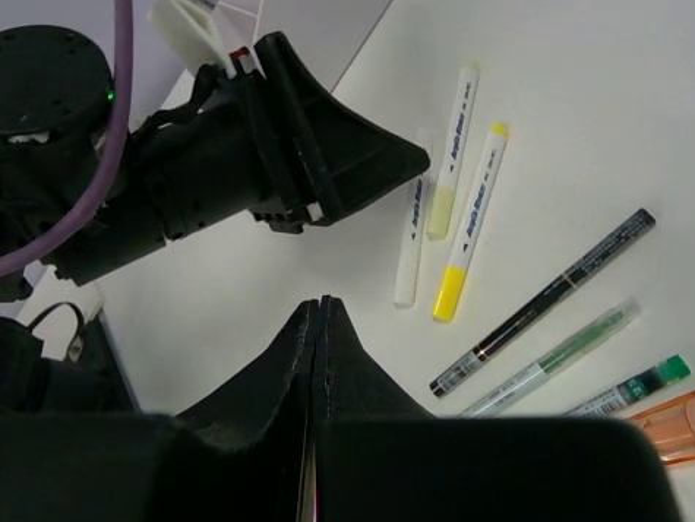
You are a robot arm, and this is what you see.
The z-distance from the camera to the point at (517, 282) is 308 mm.
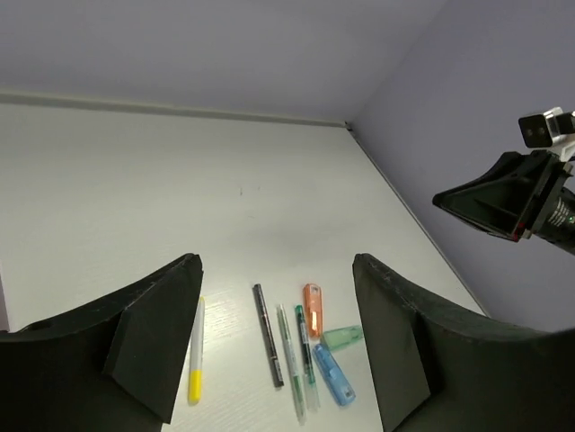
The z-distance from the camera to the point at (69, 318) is 80 mm.
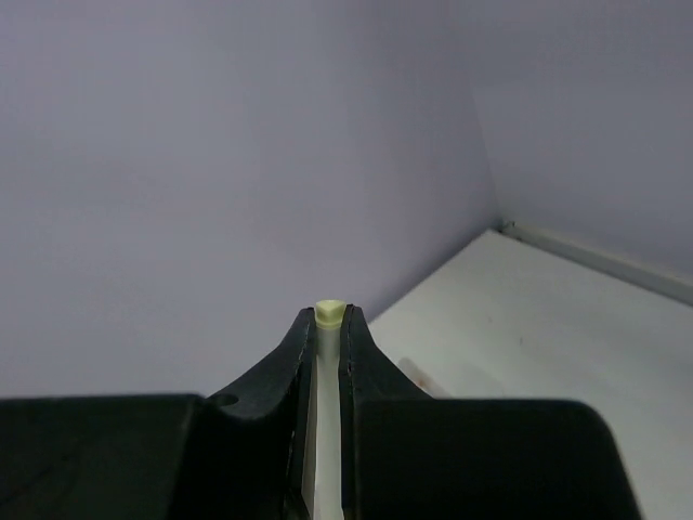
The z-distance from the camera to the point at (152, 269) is 453 mm.
